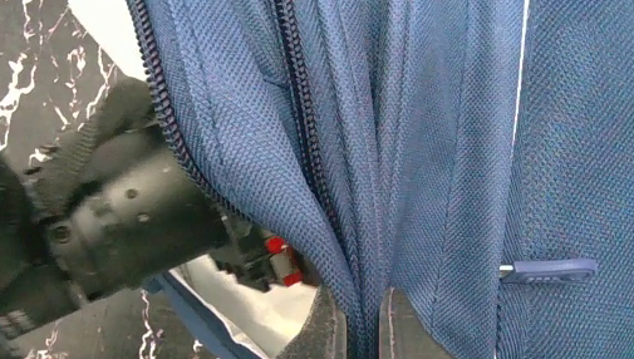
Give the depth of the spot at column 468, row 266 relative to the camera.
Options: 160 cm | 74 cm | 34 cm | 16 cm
16 cm
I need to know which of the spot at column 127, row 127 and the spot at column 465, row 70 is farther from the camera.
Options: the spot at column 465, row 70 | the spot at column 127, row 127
the spot at column 127, row 127
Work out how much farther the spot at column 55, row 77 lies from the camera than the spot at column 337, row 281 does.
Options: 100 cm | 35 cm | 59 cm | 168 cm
35 cm
